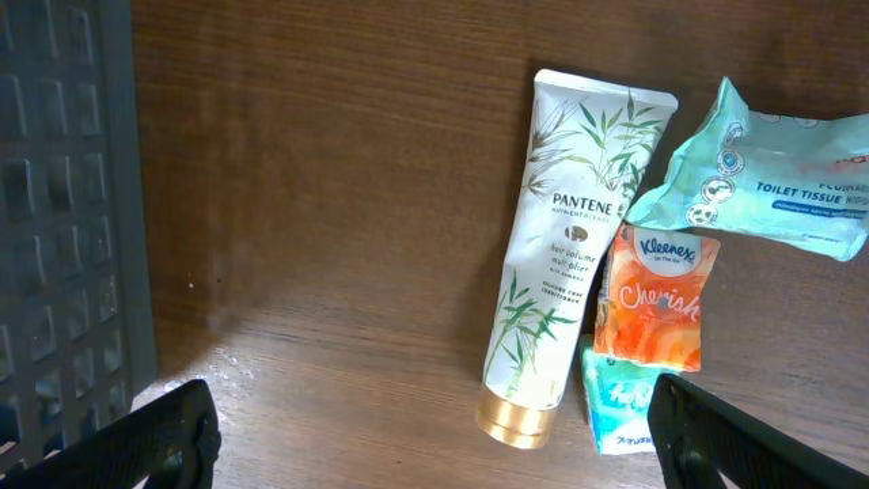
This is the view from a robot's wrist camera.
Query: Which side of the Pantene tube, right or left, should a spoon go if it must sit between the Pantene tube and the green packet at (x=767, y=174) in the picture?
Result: Right.
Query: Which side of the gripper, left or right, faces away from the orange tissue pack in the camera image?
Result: Left.
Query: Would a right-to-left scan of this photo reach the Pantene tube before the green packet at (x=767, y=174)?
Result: No.
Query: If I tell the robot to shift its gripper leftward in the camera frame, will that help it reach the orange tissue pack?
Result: No.
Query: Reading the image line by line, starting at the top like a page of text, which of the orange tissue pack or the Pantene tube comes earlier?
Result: The Pantene tube.
